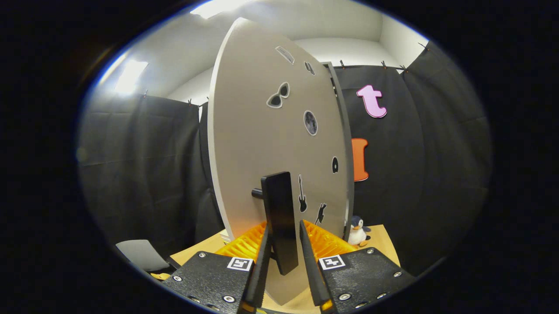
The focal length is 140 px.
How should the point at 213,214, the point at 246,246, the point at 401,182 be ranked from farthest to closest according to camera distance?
the point at 213,214, the point at 401,182, the point at 246,246

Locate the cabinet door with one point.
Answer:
(262,139)

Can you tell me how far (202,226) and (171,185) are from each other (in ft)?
1.536

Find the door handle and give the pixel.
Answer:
[280,220]

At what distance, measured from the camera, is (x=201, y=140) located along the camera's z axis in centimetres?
109.3

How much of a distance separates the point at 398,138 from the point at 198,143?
153.7cm

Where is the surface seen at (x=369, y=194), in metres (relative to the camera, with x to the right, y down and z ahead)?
(0.558, 0.235, 0.789)

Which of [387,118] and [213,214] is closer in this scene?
[387,118]

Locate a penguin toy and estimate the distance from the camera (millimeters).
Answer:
(357, 231), 622 millimeters

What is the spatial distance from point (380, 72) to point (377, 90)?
0.732 ft

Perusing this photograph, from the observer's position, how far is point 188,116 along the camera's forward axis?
1.020 m

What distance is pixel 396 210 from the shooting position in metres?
0.696

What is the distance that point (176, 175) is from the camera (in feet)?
2.933

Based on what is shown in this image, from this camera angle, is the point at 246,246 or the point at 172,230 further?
the point at 172,230

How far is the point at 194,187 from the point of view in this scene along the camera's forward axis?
3.295 ft

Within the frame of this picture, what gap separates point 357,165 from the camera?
823 mm

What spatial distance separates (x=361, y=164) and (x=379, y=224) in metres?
0.518

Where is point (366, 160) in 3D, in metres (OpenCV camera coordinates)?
(0.520, -0.015, 0.796)

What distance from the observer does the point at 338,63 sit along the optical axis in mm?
827

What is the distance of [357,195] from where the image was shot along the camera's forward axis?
2.708 feet
